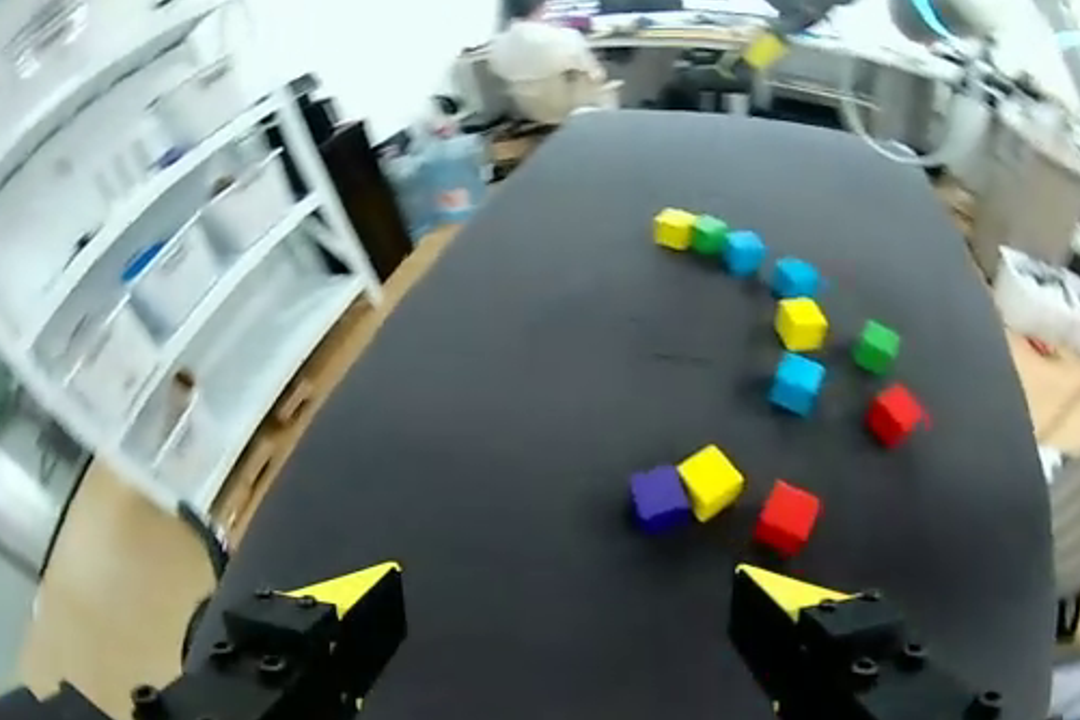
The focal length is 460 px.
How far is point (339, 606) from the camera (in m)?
0.09
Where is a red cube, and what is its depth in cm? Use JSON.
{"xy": [792, 509], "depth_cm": 24.3}
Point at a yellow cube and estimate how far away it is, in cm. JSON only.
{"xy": [710, 477], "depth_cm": 26.7}
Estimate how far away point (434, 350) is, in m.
0.42
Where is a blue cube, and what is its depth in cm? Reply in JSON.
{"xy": [796, 384], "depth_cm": 29.6}
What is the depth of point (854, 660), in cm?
6.4
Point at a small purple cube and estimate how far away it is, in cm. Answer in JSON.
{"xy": [658, 492], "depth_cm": 26.7}
